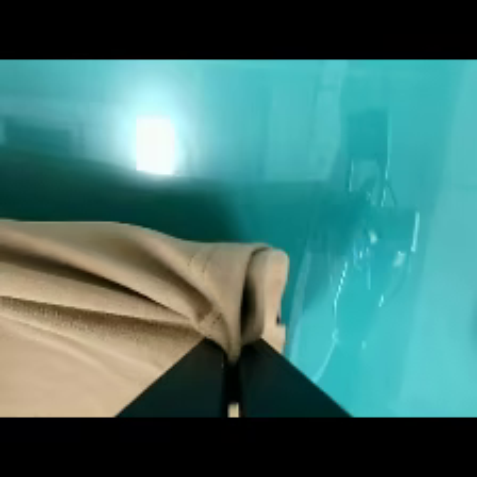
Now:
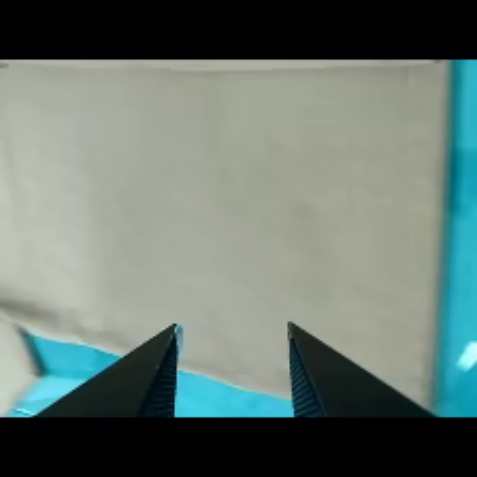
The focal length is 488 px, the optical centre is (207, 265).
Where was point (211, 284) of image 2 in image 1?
out of view
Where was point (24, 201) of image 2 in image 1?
out of view
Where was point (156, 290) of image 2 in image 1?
out of view
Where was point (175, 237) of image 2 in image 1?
out of view
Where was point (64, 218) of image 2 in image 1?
out of view
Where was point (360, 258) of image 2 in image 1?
out of view
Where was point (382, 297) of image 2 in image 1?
out of view
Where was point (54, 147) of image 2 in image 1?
out of view
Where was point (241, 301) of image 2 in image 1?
out of view
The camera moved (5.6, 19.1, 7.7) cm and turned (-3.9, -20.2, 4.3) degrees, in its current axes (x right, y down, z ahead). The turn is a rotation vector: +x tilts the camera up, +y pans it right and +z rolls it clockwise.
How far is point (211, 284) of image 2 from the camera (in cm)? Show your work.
Match in image 1: out of view, so can't triangulate
Depth ≈ 36.3 cm
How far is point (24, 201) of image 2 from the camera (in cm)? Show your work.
Match in image 1: out of view, so can't triangulate
Depth ≈ 43.8 cm
